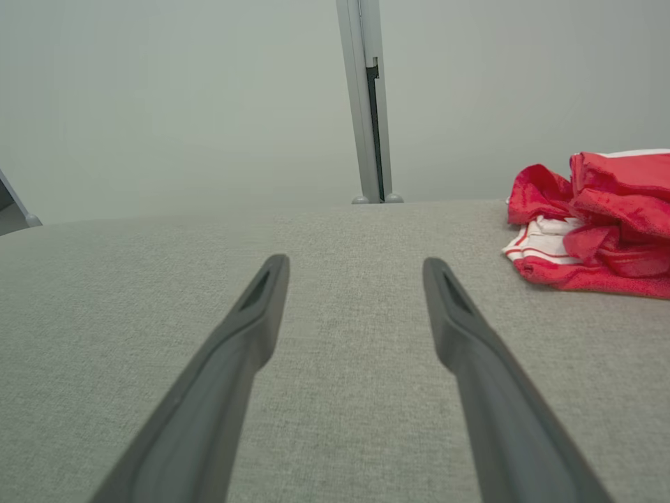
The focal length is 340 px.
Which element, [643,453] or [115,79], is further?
[115,79]

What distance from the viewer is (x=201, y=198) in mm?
811

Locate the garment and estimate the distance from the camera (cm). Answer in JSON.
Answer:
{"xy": [669, 223], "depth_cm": 19.5}

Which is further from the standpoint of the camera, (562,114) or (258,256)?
(562,114)

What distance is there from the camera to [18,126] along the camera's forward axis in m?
0.821

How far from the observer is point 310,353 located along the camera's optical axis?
0.225 m

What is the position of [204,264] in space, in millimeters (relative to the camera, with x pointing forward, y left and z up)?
(343, 126, -12)

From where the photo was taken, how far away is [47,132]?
80.9 centimetres

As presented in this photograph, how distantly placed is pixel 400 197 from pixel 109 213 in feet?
2.433

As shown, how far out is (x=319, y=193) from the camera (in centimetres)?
73.1

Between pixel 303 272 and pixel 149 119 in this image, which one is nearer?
pixel 303 272

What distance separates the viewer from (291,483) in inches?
6.47

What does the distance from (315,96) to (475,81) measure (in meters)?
0.279

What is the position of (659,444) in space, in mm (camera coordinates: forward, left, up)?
(145, -153, -92)

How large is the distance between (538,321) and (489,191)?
492 millimetres

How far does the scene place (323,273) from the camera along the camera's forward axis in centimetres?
29.5

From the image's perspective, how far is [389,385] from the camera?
0.640ft

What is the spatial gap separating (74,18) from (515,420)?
913 mm
